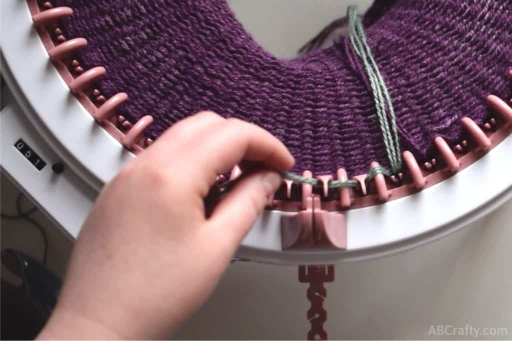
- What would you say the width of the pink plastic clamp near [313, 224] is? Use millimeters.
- 44 mm
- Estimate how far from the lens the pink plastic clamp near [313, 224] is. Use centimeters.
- 52.6 cm
